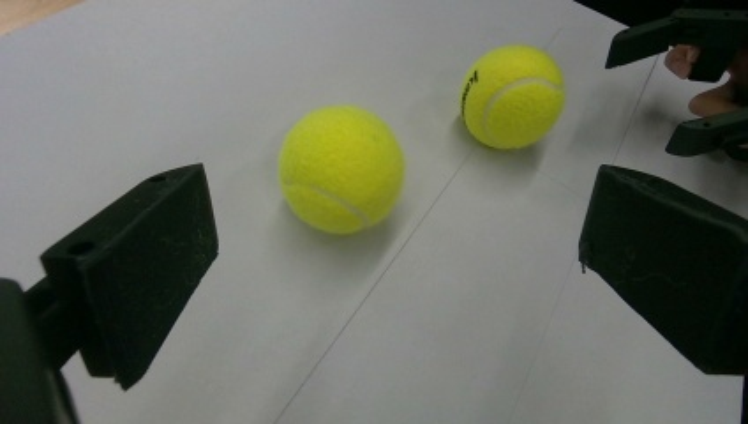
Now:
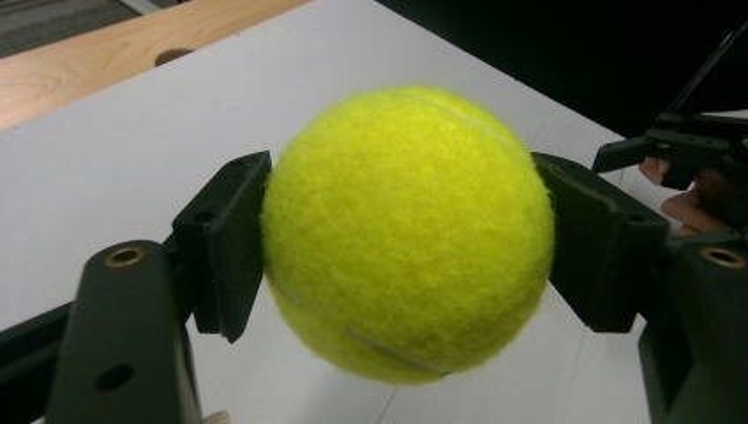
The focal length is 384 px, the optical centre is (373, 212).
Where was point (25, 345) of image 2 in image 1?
on the gripper
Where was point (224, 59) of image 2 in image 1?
out of view
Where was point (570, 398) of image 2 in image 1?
[565, 291]
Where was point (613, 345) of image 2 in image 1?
hidden
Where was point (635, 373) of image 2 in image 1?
hidden
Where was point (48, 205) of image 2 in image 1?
[41, 105]
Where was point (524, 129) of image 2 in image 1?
[540, 32]
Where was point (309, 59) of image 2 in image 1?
out of view
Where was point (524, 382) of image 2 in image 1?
[516, 274]
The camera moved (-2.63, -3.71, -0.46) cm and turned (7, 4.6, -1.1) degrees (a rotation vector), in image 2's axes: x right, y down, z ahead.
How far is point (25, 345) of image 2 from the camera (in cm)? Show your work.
Same point in image 1: it moves with the camera, so can't triangulate
Depth by eye ≈ 6.6 cm
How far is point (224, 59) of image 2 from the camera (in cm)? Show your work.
Same point in image 1: out of view, so can't triangulate
Depth by eye ≈ 35.1 cm
